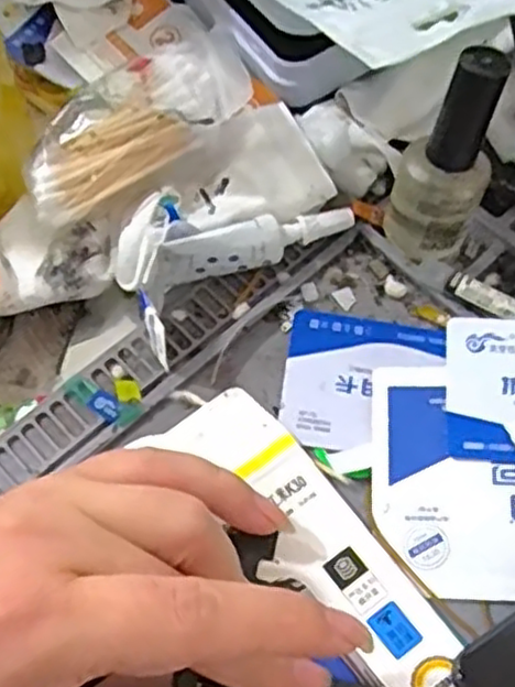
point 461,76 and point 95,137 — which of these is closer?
point 461,76

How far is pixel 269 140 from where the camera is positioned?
30.5 centimetres

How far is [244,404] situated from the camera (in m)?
0.273

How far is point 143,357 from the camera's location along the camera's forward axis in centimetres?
28.8

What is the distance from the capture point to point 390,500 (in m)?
0.258

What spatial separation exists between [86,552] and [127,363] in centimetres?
11.2

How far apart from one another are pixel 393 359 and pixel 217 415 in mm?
69

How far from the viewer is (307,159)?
30.0cm

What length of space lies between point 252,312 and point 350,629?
13.7 cm

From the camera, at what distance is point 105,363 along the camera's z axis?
0.283 meters

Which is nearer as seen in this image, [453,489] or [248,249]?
[453,489]

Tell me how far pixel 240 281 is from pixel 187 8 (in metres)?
0.143

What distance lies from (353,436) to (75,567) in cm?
12.3

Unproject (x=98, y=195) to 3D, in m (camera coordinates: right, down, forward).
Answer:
(-0.061, -0.054, 0.294)

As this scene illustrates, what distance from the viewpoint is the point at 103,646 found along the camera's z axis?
0.166 m

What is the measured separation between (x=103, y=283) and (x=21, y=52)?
133 mm

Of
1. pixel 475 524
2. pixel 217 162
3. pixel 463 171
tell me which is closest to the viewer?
pixel 475 524

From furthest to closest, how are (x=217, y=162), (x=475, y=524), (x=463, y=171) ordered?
(x=217, y=162) > (x=463, y=171) > (x=475, y=524)

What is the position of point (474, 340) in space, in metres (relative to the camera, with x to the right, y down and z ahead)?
(0.079, 0.001, 0.276)

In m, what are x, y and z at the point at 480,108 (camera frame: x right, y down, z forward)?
(0.074, -0.076, 0.261)

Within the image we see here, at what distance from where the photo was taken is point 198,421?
0.886 ft

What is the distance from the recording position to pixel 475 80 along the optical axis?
0.837ft
